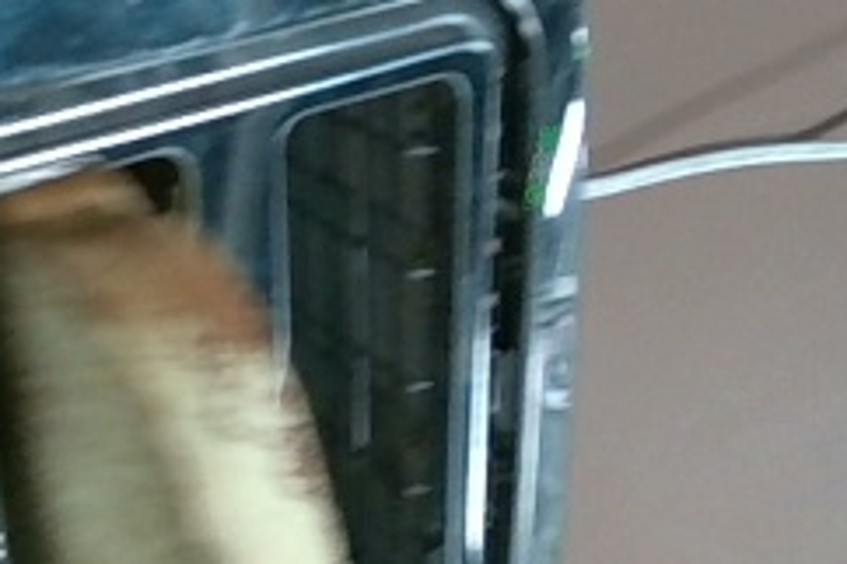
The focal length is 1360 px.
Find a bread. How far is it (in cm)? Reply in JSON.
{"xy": [155, 436], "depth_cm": 18.3}
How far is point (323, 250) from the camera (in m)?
0.260
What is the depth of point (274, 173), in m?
0.206
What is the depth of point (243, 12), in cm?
18.8
